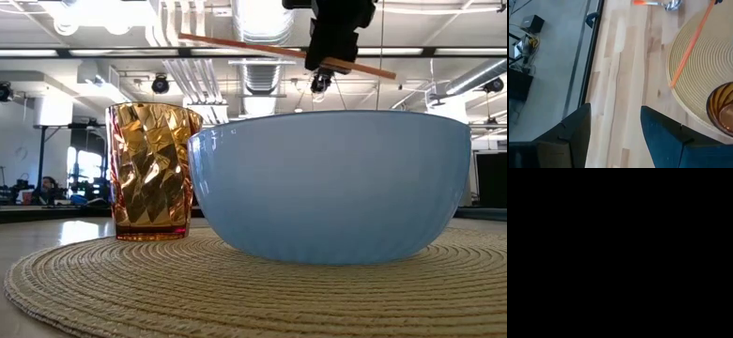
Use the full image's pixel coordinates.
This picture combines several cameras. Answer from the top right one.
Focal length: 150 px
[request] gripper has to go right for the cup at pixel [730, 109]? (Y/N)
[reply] Y.
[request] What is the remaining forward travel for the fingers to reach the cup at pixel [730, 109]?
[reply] Around 17.9 centimeters.
